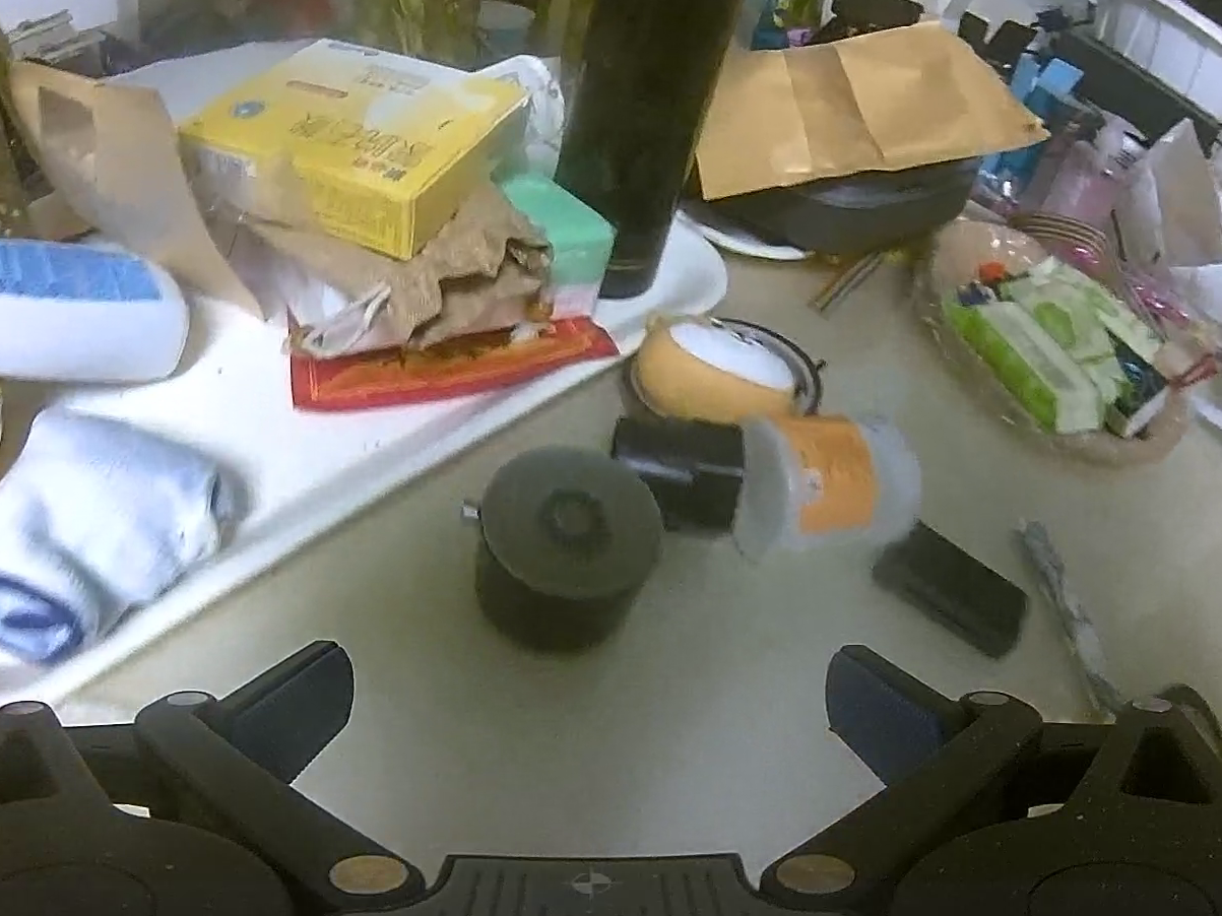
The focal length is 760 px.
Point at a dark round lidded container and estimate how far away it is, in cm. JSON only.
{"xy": [567, 548], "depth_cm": 22.9}
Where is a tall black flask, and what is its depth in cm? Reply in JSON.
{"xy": [663, 56], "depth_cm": 28.6}
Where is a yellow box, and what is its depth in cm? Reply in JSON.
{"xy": [354, 142], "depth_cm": 24.1}
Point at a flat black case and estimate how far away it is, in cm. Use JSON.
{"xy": [953, 584], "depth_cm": 28.1}
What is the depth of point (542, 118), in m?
0.331
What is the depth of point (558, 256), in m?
0.308
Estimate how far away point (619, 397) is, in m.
0.331
